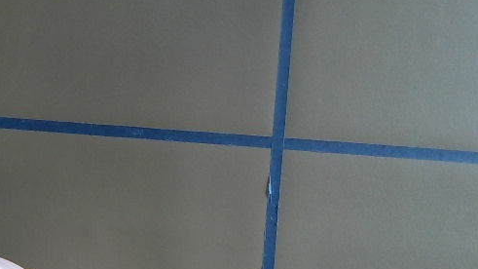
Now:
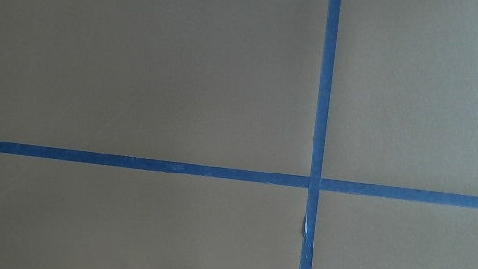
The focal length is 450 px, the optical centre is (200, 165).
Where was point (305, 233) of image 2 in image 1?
[269, 194]
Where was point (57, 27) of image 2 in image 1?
out of view
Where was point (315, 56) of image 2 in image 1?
[274, 12]
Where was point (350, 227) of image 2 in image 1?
[316, 186]
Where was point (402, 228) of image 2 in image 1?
[368, 185]
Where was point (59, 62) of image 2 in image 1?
[12, 29]
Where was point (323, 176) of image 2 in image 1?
[286, 136]
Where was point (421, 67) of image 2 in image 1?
[382, 20]
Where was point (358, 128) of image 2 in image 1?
[320, 84]
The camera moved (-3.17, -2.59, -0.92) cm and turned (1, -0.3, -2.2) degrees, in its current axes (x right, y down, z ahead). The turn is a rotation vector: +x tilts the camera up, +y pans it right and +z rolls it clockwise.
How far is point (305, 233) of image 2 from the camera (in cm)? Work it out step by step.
In image 1: (269, 194)
Lens distortion: small
With the camera's turn undone = (269, 194) rotated by (-1, 0.3, 2.2) degrees = (270, 205)
Shift in x = 270 - 305 = -35 px
Pixels from centre = 270 - 200 = 70 px
Depth = (focal length * move right - pixels from centre * move ahead) / shift = (450 * (-3.17) - 70 * (-0.92)) / (-35) = (-1426.5 - (-64.4)) / (-35) = -1362.1 / (-35) = 38.9 cm
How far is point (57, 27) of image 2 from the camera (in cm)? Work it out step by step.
In image 1: out of view, so can't triangulate
Estimated depth ≈ 41.1 cm
